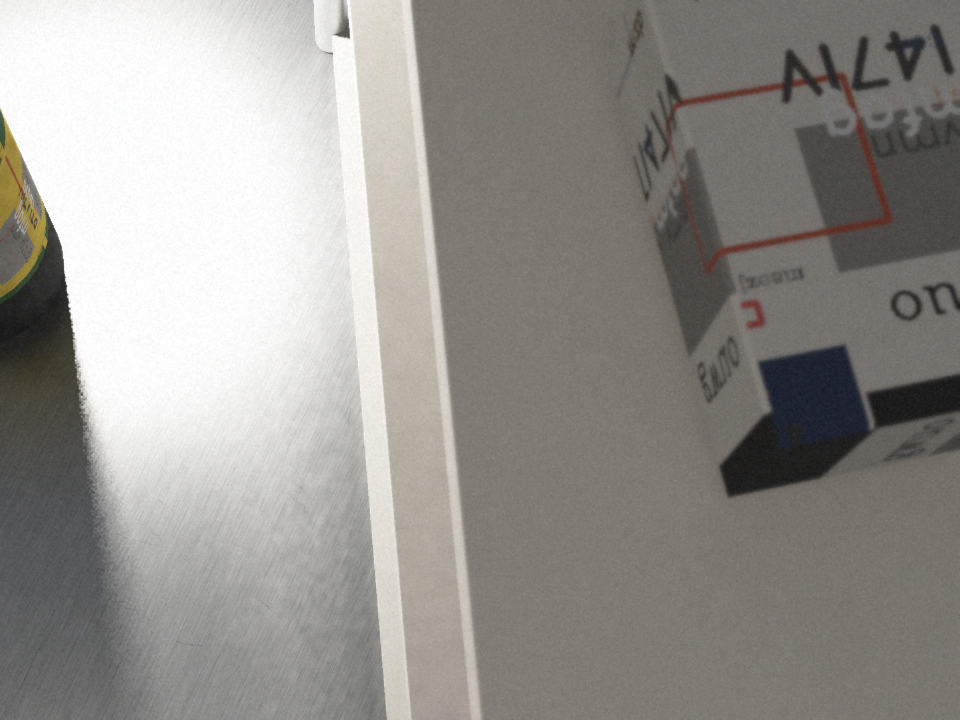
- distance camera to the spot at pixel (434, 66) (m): 0.250
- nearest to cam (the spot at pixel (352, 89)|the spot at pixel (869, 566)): spot at pixel (869, 566)
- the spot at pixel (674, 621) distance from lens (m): 0.225
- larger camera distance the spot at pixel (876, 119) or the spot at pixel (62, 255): spot at pixel (62, 255)
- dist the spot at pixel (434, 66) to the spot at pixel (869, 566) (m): 0.100
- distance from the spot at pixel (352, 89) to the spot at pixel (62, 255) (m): 0.154
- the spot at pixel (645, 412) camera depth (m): 0.234
